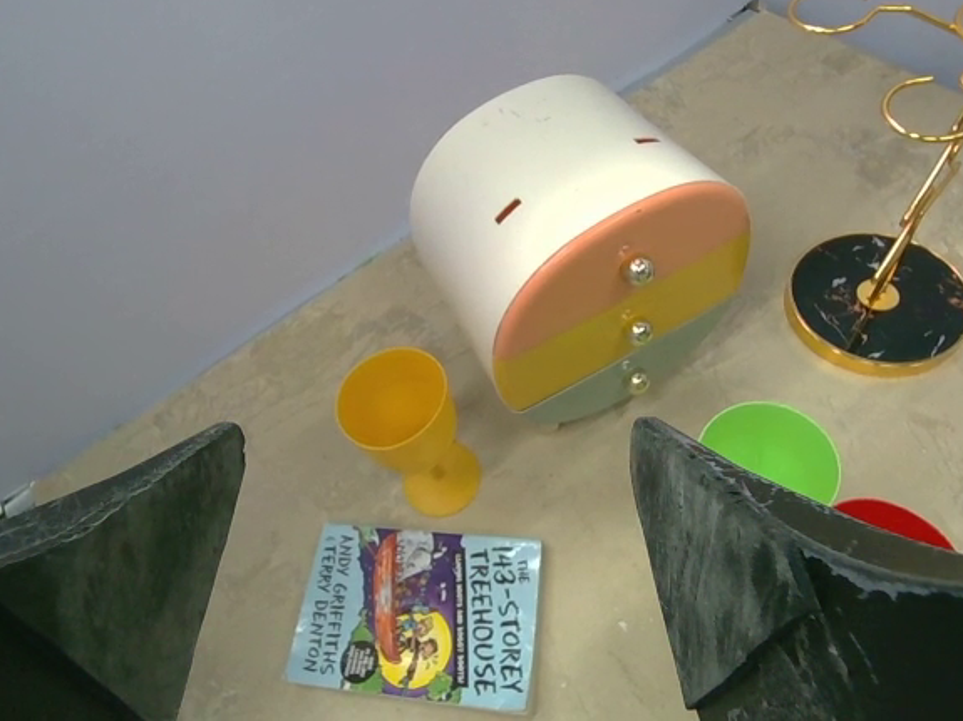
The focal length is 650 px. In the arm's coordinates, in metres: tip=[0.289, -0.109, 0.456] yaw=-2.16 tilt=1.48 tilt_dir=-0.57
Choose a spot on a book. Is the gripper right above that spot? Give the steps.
Book: pixel (422, 616)
Going straight down, the gripper lands at: (570, 697)
Gap right in the picture: about -0.112 m
Gap up in the picture: about 0.058 m
Picture right, in the arm's axes = (cos(yaw), sin(yaw)) = (cos(-2.16), sin(-2.16)) = (-0.556, -0.831)
Picture up, in the arm's axes = (-sin(yaw), cos(yaw)) = (0.831, -0.556)
Move = gap right * picture right + gap up * picture up = -0.112 * (-0.556, -0.831) + 0.058 * (0.831, -0.556) = (0.110, 0.061) m
New position = tip + move = (0.289, -0.109) + (0.110, 0.061) = (0.399, -0.048) m
Distance to move = sqrt(0.110^2 + 0.061^2) = 0.126 m
Lined up (within 0.02 m)? 0.126 >= 0.02, so no
